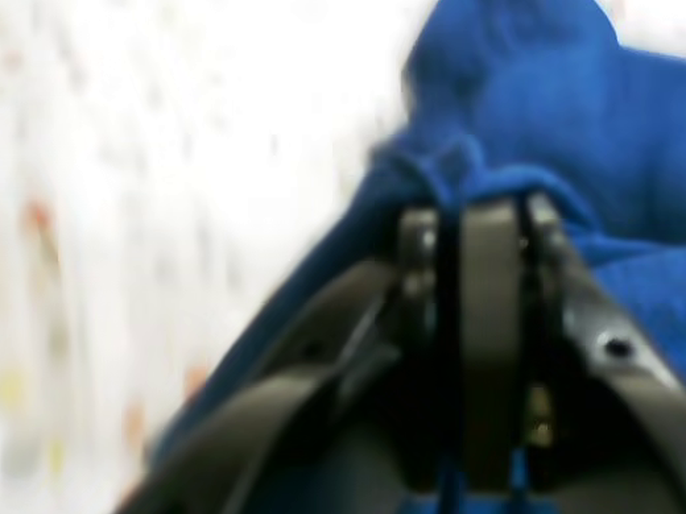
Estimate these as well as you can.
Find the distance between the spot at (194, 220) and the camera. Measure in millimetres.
280 mm.

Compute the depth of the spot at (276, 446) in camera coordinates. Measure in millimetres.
74 mm.

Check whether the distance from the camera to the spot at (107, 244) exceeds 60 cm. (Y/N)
N.

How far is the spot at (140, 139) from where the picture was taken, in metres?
0.287 m.

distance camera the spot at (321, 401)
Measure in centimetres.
8.1 cm.

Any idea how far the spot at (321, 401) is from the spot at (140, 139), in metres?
0.226 m.

